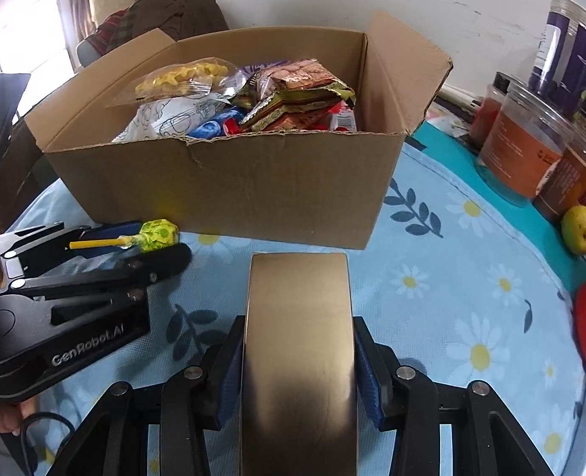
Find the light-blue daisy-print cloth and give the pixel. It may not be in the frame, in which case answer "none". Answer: (453, 269)
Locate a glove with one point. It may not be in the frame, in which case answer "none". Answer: none
